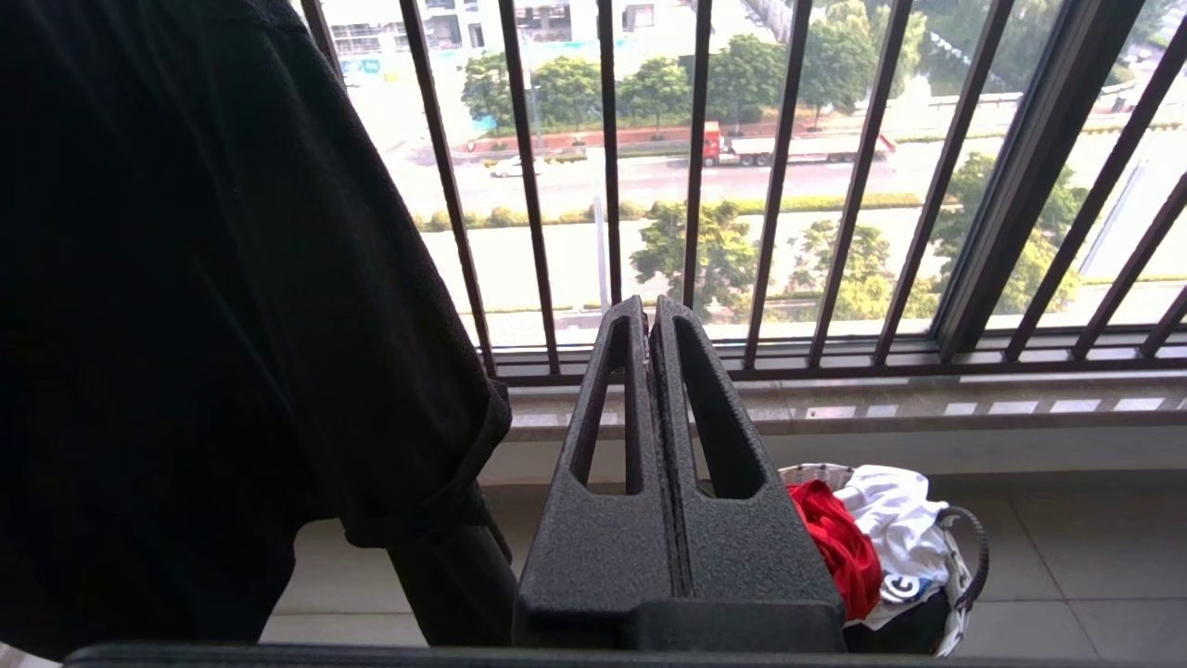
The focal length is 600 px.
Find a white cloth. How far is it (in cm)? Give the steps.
Position in the image: (884, 494)
Endpoints: (883, 466), (913, 606)
Apparent size = sqrt((913 - 883)^2 + (606 - 466)^2) = 143 px
Actual size: about 20.7 cm
Distance = focal length * actual size / apparent size = 600 * 20.7 / 143 = 86.9 cm
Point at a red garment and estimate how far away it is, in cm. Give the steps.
Position in the image: (842, 544)
Endpoints: (813, 481), (871, 608)
Apparent size = sqrt((871 - 813)^2 + (608 - 481)^2) = 140 px
Actual size: about 19.4 cm
Distance = focal length * actual size / apparent size = 600 * 19.4 / 140 = 83.1 cm
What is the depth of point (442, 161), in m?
0.886
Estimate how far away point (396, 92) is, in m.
0.834
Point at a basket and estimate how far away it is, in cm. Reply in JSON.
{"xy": [966, 583], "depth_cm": 81.9}
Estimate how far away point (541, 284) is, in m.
1.047
